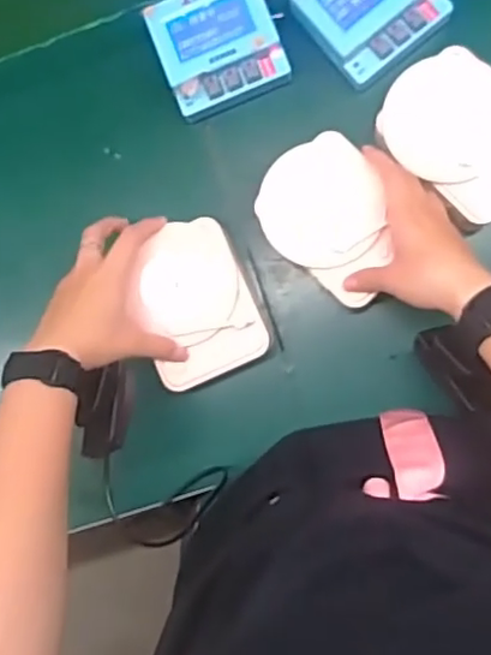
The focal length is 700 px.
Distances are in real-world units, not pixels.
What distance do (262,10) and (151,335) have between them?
29.0 centimetres

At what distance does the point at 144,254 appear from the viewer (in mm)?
584

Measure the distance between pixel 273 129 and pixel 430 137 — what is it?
140mm

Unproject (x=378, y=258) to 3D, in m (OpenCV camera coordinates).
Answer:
(0.108, -0.056, 0.566)

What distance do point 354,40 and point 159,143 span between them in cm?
19.7

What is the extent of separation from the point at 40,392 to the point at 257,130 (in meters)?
0.298

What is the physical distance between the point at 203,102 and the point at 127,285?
0.175m

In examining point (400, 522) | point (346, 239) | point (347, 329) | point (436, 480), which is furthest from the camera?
point (347, 329)

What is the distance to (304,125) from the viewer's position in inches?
24.17

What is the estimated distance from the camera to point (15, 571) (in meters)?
0.417

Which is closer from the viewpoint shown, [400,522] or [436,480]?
[400,522]

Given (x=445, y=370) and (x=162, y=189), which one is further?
(x=162, y=189)

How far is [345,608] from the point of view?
0.983 ft

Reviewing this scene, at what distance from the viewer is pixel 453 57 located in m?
0.549

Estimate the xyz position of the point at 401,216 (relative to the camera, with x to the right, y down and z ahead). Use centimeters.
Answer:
(11.7, -8.3, 52.1)

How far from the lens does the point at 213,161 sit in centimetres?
63.0

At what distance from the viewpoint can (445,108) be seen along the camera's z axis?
0.550m

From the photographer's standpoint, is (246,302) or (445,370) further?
(246,302)

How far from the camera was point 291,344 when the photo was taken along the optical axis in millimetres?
623

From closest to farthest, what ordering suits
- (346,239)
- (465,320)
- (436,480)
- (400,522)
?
(400,522) < (436,480) < (465,320) < (346,239)

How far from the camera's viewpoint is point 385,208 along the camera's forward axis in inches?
21.42

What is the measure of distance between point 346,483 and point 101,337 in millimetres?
215

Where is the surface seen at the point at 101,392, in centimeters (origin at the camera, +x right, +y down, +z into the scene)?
(-10.3, 4.5, 50.8)
